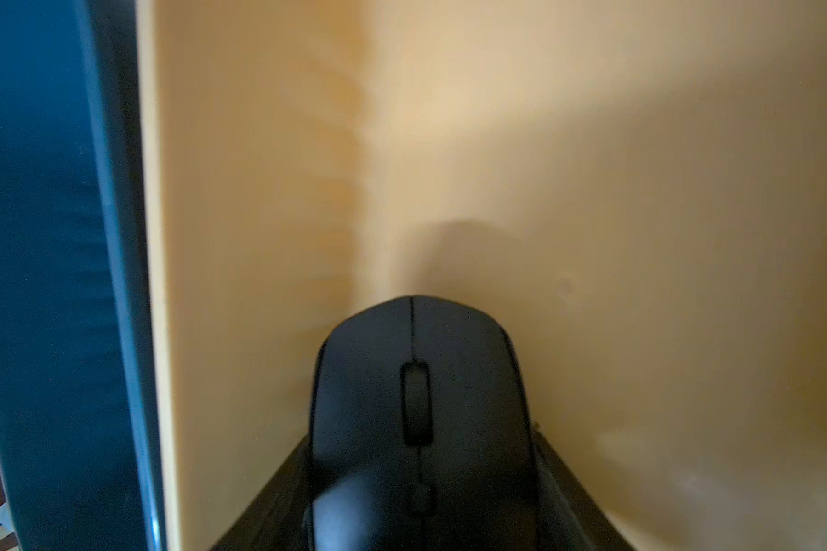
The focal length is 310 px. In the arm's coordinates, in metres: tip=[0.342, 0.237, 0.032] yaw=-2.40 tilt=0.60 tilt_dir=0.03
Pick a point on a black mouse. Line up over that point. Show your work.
Black mouse: pixel (418, 382)
Spot straight below the gripper: (419, 450)
Error right in the picture ≈ 0.007 m
Error up in the picture ≈ 0.027 m
Picture right, in the arm's axes = (cos(yaw), sin(yaw)) = (cos(-2.40), sin(-2.40)) = (-0.737, -0.675)
Picture up, in the arm's axes = (-sin(yaw), cos(yaw)) = (0.675, -0.737)
Move = error right · picture right + error up · picture up = 0.007 · (-0.737, -0.675) + 0.027 · (0.675, -0.737) = (0.013, -0.025) m
Goal = tip + move = (0.342, 0.237) + (0.013, -0.025) = (0.355, 0.212) m
Distance to move = √(0.013² + (-0.025)²) = 0.028 m
Lined up before moving (within 0.02 m)? 0.028 ≥ 0.02, so no
